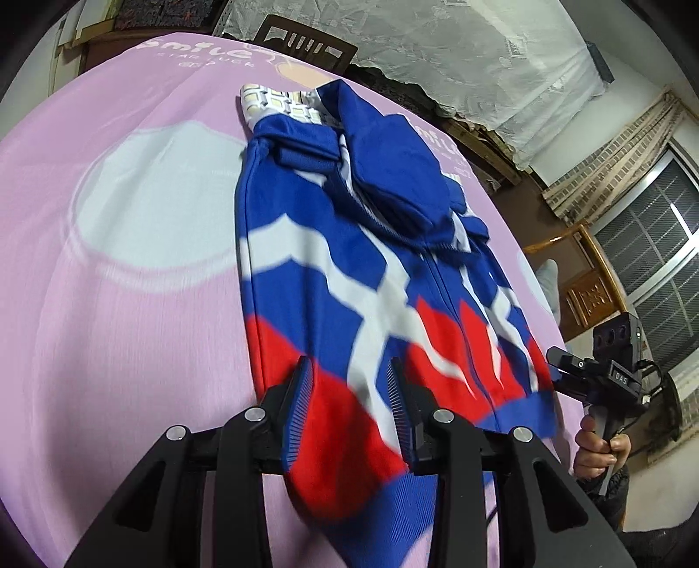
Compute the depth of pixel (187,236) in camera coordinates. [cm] 12.8
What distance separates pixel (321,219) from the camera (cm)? 18.3
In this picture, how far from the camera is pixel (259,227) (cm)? 15.1
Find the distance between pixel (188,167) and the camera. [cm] 15.0
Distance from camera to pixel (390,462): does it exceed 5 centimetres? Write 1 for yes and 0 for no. 1
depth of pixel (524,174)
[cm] 136.4
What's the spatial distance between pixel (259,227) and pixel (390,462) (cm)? 14.6
